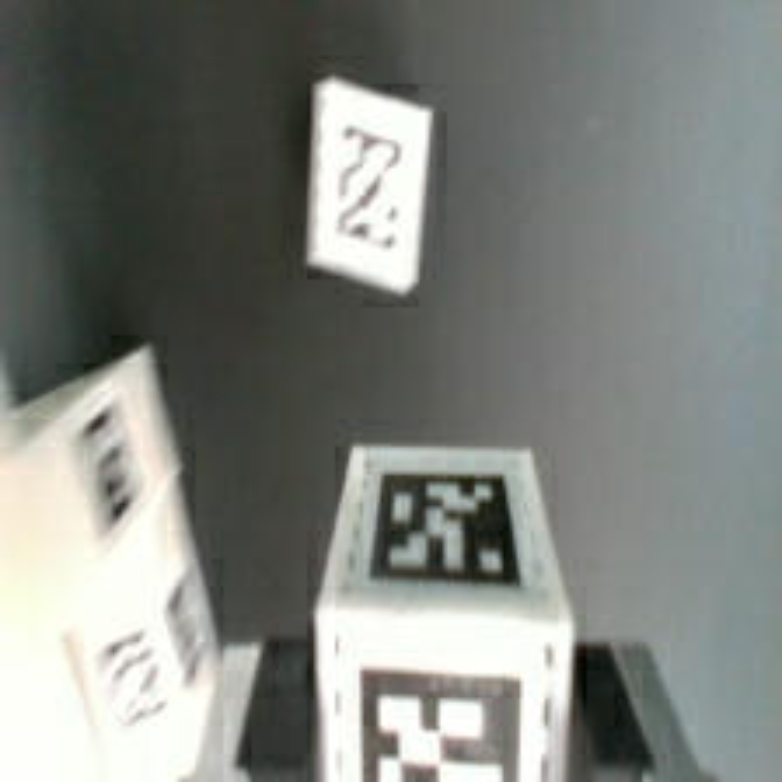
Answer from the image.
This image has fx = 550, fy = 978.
* **breadth of the white tagged block located at (x=371, y=151):** 3.4 cm
* **viewer distance to the white tagged block located at (x=371, y=151):** 16.7 cm
